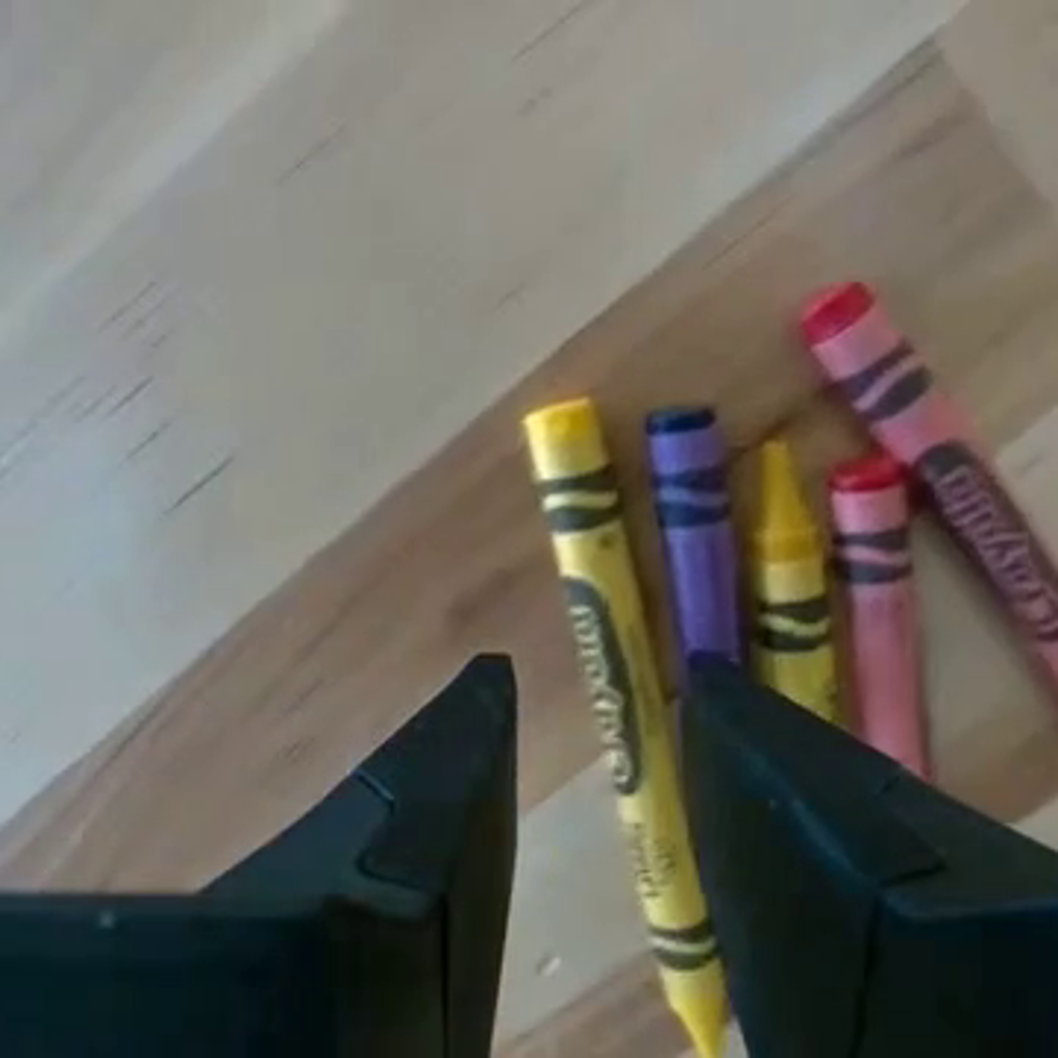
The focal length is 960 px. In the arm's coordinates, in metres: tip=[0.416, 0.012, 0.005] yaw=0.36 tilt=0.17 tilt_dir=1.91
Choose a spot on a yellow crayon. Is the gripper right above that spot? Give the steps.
Yellow crayon: at (583, 589)
Where the gripper would land: (600, 681)
Gap right in the picture ~ -0.002 m
Gap up in the picture ~ 0.011 m
Picture right, in the arm's axes = (cos(yaw), sin(yaw)) = (cos(0.36), sin(0.36)) = (0.936, 0.352)
Picture up, in the arm's axes = (-sin(yaw), cos(yaw)) = (-0.352, 0.936)
Move = gap right * picture right + gap up * picture up = -0.002 * (0.936, 0.352) + 0.011 * (-0.352, 0.936) = (-0.006, 0.010) m
New position = tip + move = (0.416, 0.012) + (-0.006, 0.010) = (0.410, 0.022) m
Length of the move = sqrt((-0.006)**2 + 0.010**2) = 0.012 m
Lined up (within 0.02 m)? 0.012 < 0.02, so yes
